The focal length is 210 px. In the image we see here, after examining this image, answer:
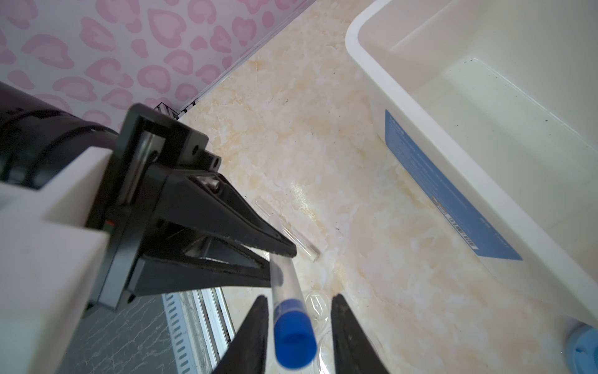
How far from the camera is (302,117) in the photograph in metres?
0.417

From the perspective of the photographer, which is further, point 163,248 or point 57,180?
point 163,248

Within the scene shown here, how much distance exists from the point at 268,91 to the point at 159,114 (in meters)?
0.396

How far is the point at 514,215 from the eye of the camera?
13.7cm

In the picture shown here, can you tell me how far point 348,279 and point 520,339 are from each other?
19.9 cm

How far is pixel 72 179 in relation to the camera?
0.233 ft

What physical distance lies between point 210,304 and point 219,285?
330 millimetres

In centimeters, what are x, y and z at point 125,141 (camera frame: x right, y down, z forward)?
(-7.9, -2.0, 9.7)

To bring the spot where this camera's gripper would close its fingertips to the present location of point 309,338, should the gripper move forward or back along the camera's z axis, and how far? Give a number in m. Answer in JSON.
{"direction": "back", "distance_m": 0.019}

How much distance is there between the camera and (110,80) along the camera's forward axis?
482 millimetres

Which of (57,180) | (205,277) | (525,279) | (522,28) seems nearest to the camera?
(57,180)

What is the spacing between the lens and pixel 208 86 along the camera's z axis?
1.975ft

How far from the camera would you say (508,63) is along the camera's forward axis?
0.963ft

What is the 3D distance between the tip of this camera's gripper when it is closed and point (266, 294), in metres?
0.291

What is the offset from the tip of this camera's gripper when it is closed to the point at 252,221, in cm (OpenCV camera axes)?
(-2.8, -3.0, 4.2)

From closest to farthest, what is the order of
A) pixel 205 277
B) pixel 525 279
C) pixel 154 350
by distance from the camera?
pixel 205 277, pixel 525 279, pixel 154 350

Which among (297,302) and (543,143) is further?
(543,143)

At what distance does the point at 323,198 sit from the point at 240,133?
0.234 metres

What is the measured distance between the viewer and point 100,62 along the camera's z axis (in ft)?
1.475

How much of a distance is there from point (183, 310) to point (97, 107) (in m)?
0.498

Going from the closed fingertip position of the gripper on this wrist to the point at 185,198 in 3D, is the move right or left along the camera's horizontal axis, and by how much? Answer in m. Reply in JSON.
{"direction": "left", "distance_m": 0.053}

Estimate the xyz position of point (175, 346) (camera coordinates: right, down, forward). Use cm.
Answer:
(-22.3, 27.1, 38.3)

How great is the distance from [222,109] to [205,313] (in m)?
0.403

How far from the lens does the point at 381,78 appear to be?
0.629 ft

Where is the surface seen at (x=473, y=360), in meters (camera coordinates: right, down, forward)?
(0.213, 0.195, 0.252)

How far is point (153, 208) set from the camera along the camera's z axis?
98mm

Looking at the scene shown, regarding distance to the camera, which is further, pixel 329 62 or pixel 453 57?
pixel 329 62
